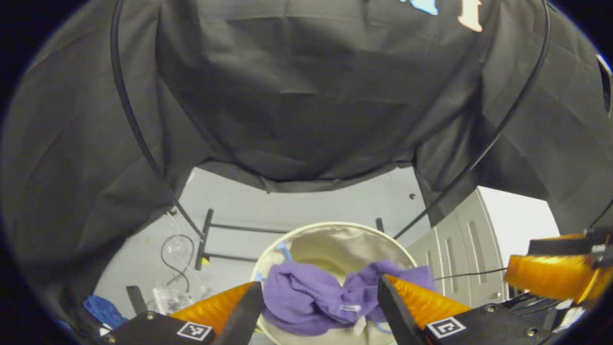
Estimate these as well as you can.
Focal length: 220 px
the surface at column 178, row 254 distance from lens - 83.7 centimetres
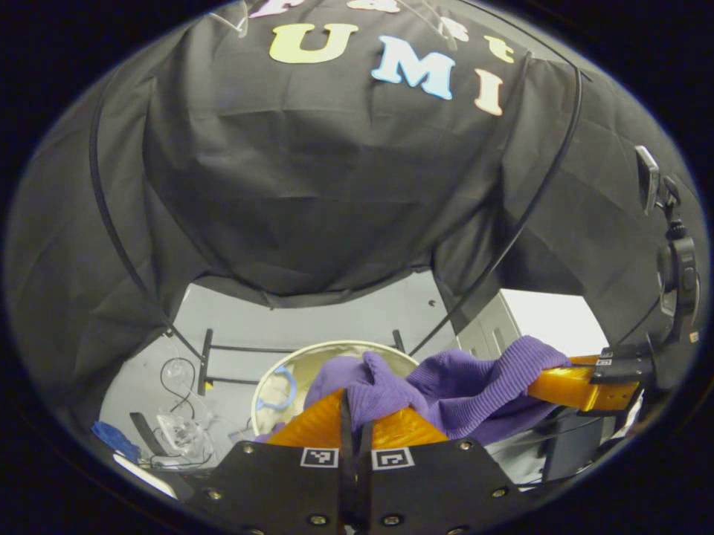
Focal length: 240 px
the purple knit garment at pixel column 439, row 383 distance from lens - 18.1 centimetres
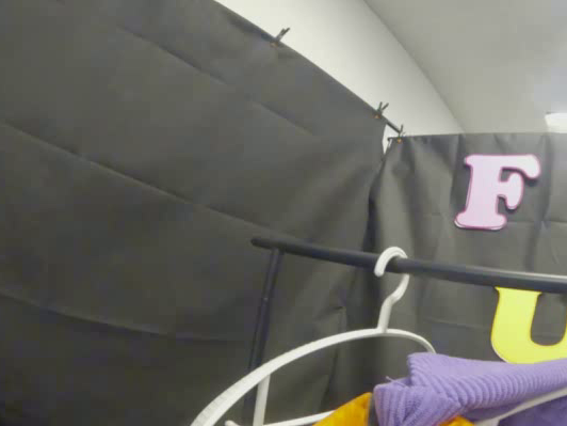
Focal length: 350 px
the surface at column 160, row 265 distance from lens - 85.9 centimetres
